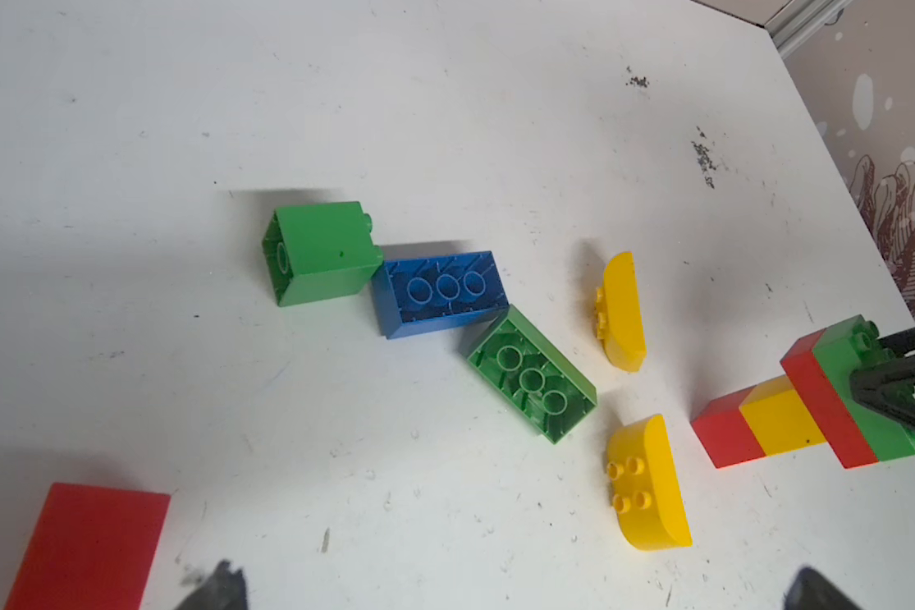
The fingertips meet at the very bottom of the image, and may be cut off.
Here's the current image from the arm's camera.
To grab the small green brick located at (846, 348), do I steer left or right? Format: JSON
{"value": "right"}
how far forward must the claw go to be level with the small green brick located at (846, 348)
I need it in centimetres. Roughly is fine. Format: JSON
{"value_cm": 18}
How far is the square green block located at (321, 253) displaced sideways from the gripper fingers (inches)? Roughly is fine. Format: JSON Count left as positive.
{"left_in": 3}
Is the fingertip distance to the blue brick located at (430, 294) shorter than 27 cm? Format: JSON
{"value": true}
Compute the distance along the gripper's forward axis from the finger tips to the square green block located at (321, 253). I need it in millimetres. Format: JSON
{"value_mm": 155}
